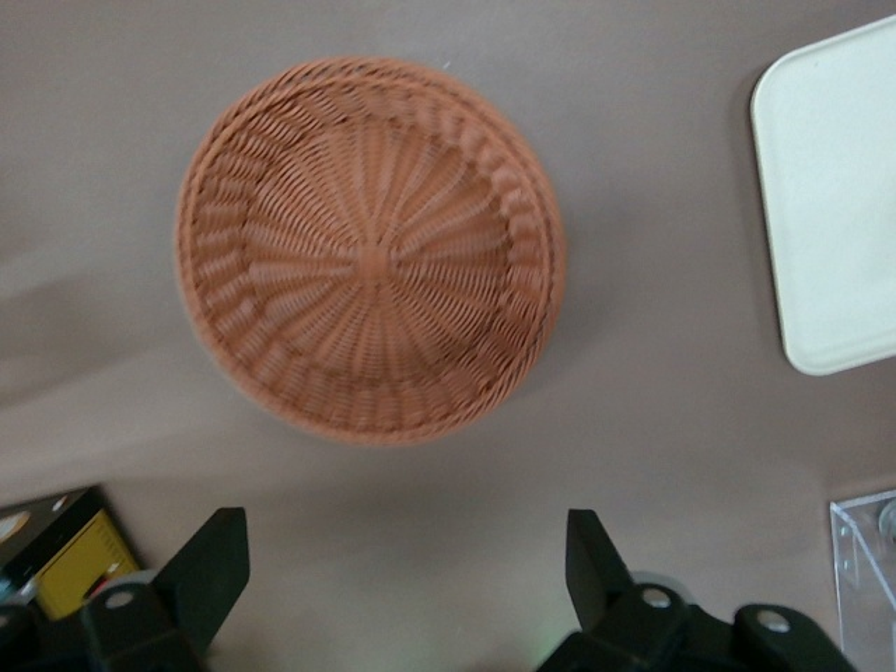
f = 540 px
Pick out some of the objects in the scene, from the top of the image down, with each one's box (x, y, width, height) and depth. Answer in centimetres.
white tray: [752, 17, 144, 358], 41.0 cm
round woven basket: [176, 59, 388, 386], 44.5 cm
black and yellow box: [0, 486, 140, 134], 48.0 cm
clear plastic box: [830, 490, 66, 182], 53.9 cm

